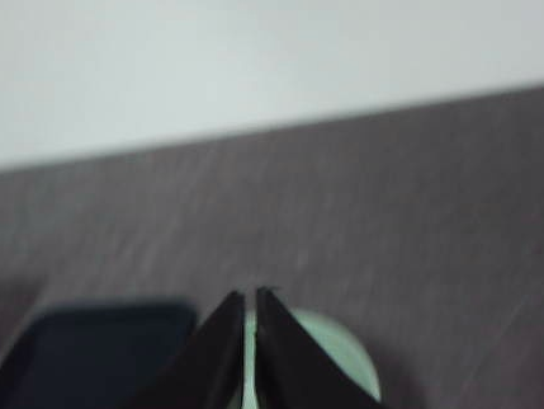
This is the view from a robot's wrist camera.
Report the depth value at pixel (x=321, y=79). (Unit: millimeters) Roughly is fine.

712

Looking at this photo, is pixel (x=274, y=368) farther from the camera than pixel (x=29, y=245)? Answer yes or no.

No.

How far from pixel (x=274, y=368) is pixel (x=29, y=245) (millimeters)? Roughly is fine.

623

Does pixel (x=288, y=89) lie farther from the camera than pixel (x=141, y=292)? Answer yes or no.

Yes.

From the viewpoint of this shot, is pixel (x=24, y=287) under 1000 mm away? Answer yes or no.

Yes.

